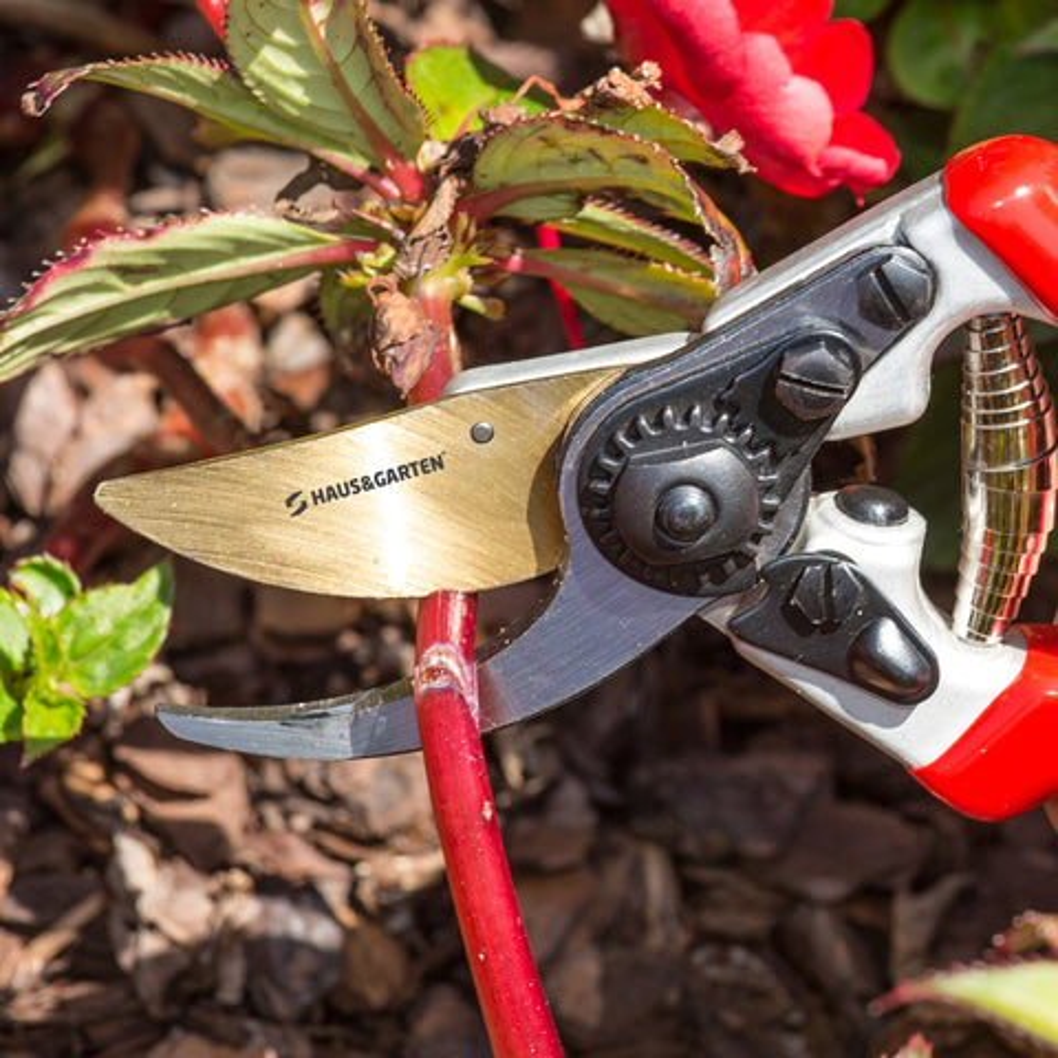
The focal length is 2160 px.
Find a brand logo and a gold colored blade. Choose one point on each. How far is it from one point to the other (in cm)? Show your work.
Brand logo: at (362, 483), depth ≈ 27.3 cm
Gold colored blade: at (378, 497), depth ≈ 27.4 cm
Offset in the image plane ≈ 0.3 cm
Depth offset = 27.4 - 27.3 = 0.1 cm
Distance = sqrt(offset in the image plane^2 + depth offset^2) = sqrt(0.3^2 + 0.1^2) = 0.3 cm
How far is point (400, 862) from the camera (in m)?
0.367
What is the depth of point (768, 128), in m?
0.291
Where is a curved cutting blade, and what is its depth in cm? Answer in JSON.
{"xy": [508, 675], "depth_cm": 27.9}
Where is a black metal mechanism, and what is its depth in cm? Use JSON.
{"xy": [737, 428], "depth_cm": 26.8}
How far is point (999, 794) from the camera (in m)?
0.282
